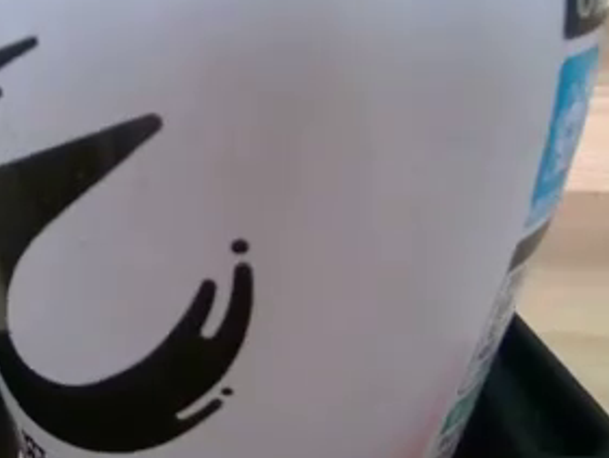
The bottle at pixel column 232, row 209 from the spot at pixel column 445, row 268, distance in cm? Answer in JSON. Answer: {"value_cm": 2.1}
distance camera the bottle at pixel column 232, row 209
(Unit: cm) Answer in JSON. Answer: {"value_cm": 6.0}
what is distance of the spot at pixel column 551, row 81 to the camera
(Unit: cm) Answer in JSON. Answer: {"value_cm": 6.6}
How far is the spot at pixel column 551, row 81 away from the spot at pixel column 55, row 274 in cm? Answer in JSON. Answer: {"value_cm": 4.6}
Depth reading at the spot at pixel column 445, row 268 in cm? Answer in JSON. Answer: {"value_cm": 6.8}
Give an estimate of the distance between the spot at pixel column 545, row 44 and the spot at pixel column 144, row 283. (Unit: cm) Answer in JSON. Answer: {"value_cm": 3.9}
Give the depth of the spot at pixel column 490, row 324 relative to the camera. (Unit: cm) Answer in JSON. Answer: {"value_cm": 7.7}
